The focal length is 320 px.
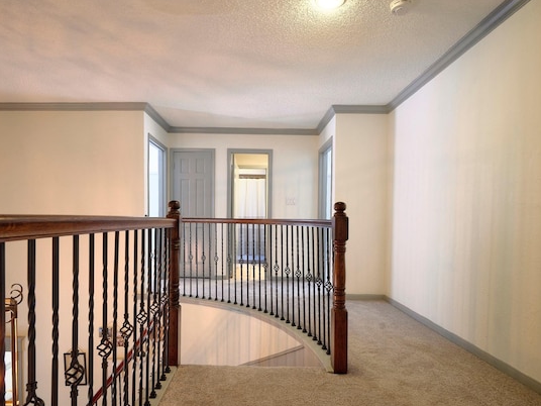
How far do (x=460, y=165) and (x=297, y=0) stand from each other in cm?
191

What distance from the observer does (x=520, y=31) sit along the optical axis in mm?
2234

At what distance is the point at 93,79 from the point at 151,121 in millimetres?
1176

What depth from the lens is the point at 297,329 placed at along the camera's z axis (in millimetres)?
3002

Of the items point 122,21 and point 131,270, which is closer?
point 122,21

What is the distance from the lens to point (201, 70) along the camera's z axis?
325cm

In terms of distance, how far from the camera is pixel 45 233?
87 cm

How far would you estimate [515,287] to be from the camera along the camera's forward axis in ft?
7.32

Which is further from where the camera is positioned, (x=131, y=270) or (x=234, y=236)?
(x=234, y=236)

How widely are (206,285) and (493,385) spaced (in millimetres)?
3755

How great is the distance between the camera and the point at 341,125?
14.4 ft

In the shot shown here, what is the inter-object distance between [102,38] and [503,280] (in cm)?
364

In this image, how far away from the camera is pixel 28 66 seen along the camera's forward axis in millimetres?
3089

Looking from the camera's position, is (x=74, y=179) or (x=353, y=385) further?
(x=74, y=179)

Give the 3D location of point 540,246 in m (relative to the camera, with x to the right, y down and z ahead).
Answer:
(1.67, 0.27, 2.05)

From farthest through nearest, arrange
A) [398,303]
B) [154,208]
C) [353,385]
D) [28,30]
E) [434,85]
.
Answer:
[154,208] > [398,303] > [434,85] > [28,30] > [353,385]

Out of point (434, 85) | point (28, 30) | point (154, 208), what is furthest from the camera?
point (154, 208)

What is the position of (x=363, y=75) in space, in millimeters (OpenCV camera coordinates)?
(982, -1352, 3431)

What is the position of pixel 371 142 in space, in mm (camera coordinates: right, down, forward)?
(1362, -810, 4371)

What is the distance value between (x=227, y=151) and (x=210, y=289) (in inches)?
91.7

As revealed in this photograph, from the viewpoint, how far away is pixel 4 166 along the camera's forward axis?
419cm

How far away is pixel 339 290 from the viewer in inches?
87.9

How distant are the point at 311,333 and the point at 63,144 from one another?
4034 millimetres
